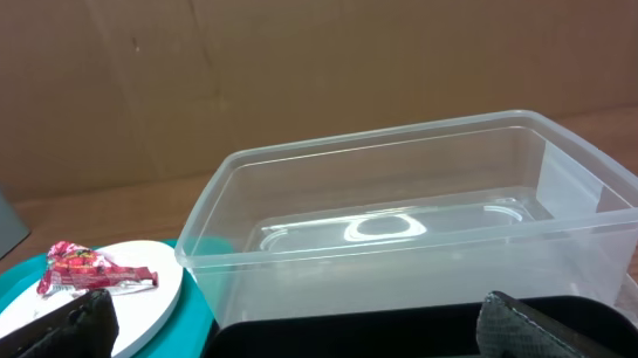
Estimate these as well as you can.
pixel column 432, row 205-to-pixel column 137, row 101 depth gap = 15.5 cm
farther from lens, pixel column 576, row 31 or pixel column 625, row 163 = pixel column 576, row 31
Euclidean distance pixel column 137, row 101 to pixel column 110, row 156 = 12.0 cm
camera-to-pixel column 532, row 78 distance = 57.6 cm
